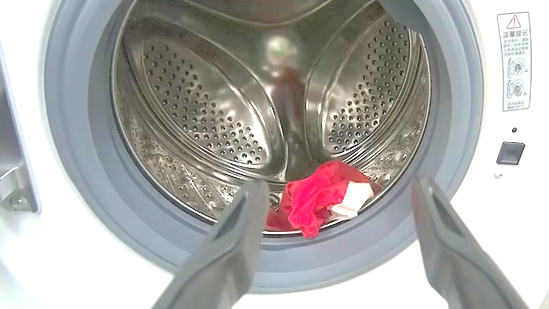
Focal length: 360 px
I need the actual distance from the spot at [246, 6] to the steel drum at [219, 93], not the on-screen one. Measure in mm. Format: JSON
{"value_mm": 156}
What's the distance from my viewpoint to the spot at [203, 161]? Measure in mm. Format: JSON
{"value_mm": 716}
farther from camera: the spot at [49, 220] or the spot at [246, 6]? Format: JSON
{"value": "spot at [246, 6]"}
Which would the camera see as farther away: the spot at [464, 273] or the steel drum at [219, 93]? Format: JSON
{"value": "steel drum at [219, 93]"}
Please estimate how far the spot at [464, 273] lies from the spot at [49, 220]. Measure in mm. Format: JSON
{"value_mm": 348}
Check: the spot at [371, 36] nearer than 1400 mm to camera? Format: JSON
{"value": true}
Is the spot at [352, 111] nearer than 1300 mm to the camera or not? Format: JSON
{"value": true}
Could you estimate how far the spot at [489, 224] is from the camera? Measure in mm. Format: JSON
{"value_mm": 334}
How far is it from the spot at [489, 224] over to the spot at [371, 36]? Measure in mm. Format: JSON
{"value_mm": 380}
